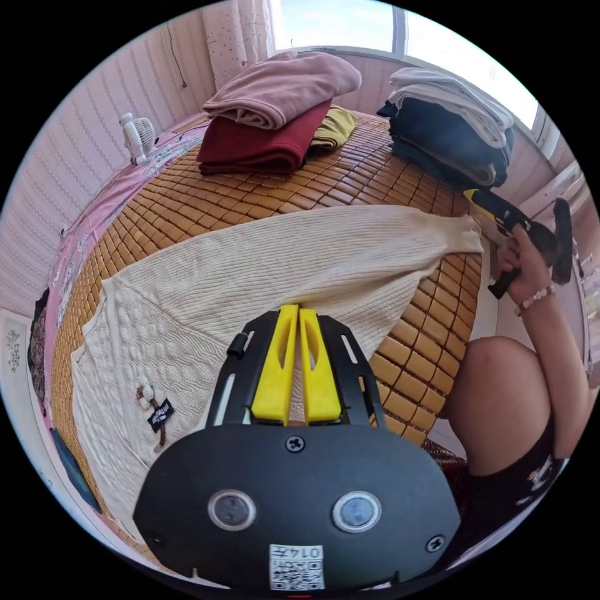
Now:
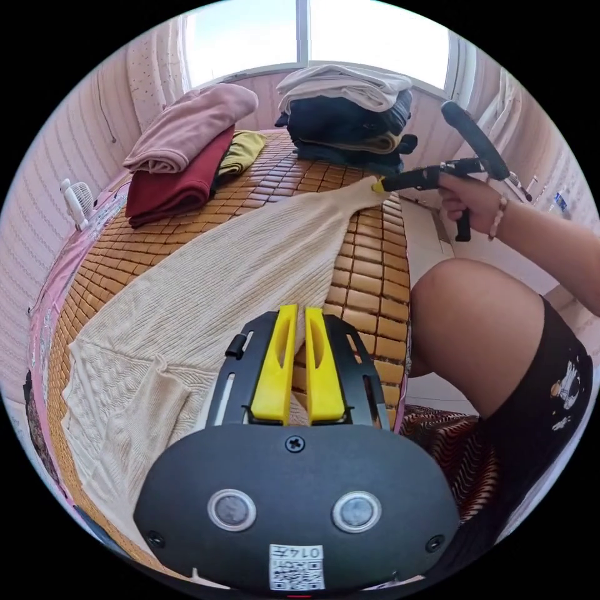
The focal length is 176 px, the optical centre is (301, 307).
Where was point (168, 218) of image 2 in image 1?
[247, 174]
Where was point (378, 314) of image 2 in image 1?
[443, 345]
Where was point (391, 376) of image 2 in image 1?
[435, 404]
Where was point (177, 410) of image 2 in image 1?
hidden
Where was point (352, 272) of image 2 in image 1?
[433, 298]
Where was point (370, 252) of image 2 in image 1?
[451, 283]
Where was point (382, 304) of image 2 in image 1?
[449, 338]
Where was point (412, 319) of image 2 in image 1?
[463, 357]
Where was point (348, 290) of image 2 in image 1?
[426, 315]
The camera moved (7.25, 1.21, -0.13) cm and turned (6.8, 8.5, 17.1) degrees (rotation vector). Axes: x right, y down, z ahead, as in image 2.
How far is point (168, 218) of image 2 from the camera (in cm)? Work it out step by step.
In image 1: (247, 174)
Lens distortion: too large to triangulate
Depth ≈ 30.4 cm
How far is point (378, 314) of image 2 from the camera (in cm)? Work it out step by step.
In image 1: (443, 345)
Lens distortion: too large to triangulate
Depth ≈ 20.8 cm
